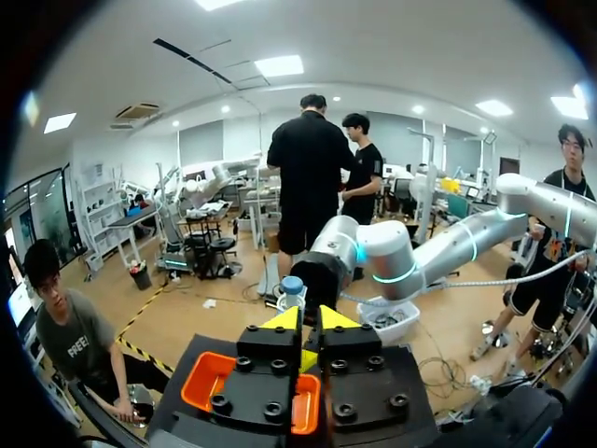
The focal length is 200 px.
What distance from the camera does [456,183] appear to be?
348.6 cm

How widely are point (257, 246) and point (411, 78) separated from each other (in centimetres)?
352.2

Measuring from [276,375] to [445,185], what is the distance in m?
4.998

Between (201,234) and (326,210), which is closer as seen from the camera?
(326,210)

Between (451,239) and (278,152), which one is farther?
(278,152)

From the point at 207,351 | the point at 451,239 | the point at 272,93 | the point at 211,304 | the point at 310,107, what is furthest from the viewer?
the point at 272,93

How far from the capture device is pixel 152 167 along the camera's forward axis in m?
3.891

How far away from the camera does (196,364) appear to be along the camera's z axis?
339 millimetres

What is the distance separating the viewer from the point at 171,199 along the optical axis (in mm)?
2411

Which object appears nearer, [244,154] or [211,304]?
[211,304]

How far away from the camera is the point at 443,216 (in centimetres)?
184.1

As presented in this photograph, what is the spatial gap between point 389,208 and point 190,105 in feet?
15.645

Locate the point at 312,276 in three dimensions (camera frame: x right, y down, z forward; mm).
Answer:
(7, 59, 265)

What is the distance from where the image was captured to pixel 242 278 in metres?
2.157

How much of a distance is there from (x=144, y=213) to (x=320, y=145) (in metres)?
2.864

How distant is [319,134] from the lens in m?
1.047

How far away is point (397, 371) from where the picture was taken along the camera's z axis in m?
0.401

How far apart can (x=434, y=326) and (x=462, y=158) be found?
5456 millimetres

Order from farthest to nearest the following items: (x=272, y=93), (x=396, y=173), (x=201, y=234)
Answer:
(x=396, y=173), (x=272, y=93), (x=201, y=234)

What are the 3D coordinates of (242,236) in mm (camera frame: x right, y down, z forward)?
(-1122, 59, 3265)

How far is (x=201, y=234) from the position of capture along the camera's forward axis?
7.901ft

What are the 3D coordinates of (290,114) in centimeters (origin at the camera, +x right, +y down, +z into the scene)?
(-42.0, -291.9, 422.8)

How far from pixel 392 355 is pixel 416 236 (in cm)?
194.9
